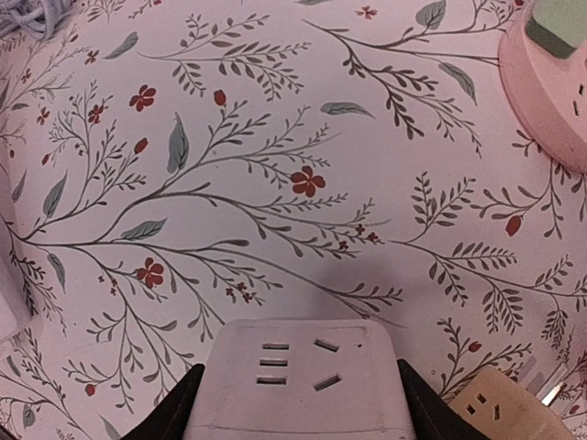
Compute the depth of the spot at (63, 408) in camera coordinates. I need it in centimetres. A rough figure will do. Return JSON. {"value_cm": 14}
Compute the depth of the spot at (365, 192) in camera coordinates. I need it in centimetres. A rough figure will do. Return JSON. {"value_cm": 13}
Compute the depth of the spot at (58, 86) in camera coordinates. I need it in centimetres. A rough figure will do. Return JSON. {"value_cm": 16}
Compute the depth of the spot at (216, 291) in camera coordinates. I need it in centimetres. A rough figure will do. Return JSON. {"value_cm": 14}
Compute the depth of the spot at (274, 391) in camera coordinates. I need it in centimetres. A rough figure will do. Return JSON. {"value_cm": 7}
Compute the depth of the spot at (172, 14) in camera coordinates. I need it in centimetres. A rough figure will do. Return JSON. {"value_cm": 16}
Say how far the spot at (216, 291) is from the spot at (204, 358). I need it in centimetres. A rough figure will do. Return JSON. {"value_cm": 3}
